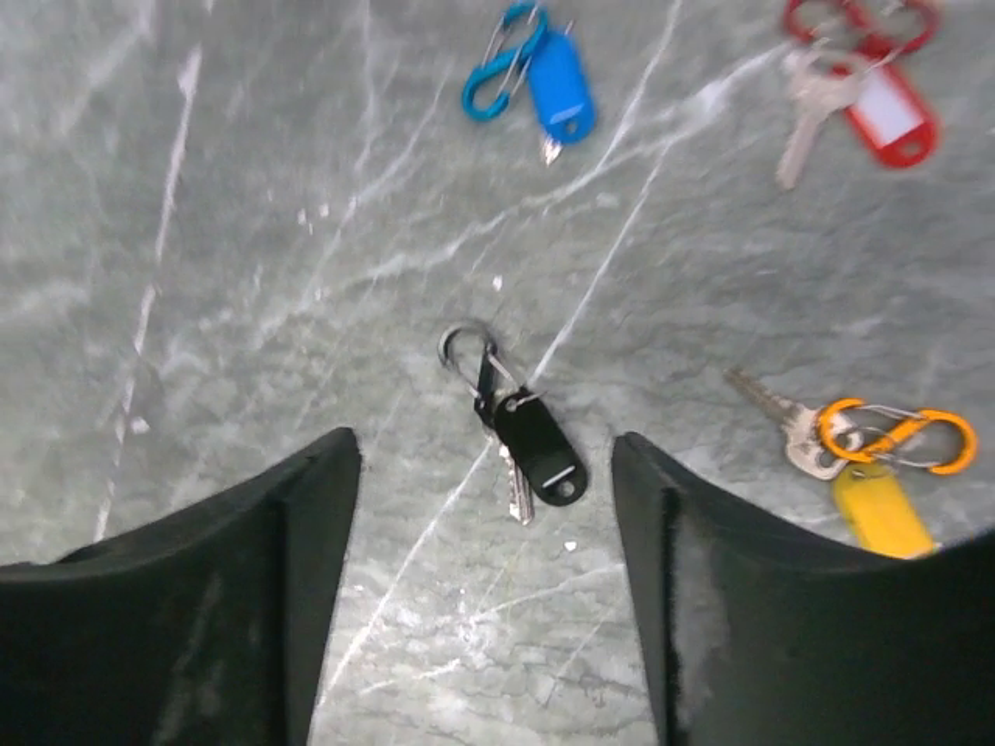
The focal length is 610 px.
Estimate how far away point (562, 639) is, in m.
0.238
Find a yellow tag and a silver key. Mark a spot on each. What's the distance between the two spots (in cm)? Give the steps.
Yellow tag: at (868, 496), depth ~ 21.7 cm
Silver key: at (820, 94), depth ~ 22.7 cm
Gap across the image ~ 14.9 cm
Depth gap = 22.7 - 21.7 = 1.0 cm
Total distance = sqrt(gap across the image**2 + depth gap**2) = sqrt(14.9**2 + 1.0**2) = 14.9 cm
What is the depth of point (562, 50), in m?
0.242
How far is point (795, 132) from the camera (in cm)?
23.0
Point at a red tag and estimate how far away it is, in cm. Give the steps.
Location: (893, 120)
Edge pixels: (864, 82), (923, 159)
Size in pixels = sqrt((923 - 864)**2 + (159 - 82)**2) = 97 px
True size ~ 3.5 cm
Distance from the camera = focal length * true size / size in pixels = 610 * 3.5 / 97 = 22.0 cm
